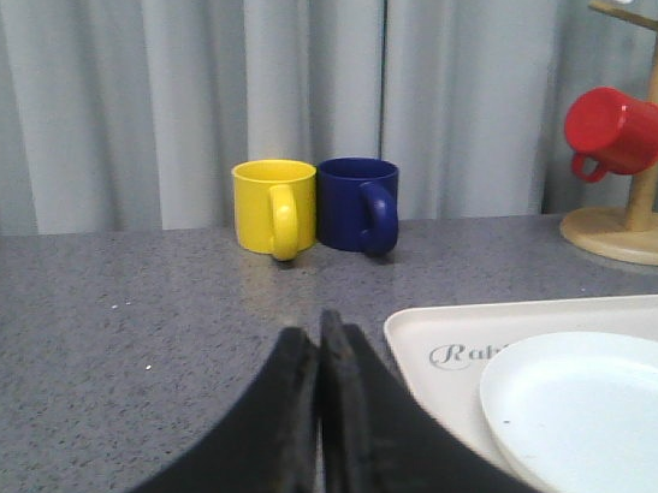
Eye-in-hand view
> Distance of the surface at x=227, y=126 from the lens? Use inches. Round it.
Looks like 27in.
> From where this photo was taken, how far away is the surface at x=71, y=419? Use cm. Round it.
The camera is 37cm from the surface at x=71, y=419.
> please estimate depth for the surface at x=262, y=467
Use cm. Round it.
Depth: 7cm.
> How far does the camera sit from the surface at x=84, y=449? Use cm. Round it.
About 35cm from the camera.
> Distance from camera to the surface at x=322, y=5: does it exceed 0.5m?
Yes.
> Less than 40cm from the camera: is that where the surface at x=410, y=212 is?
No.
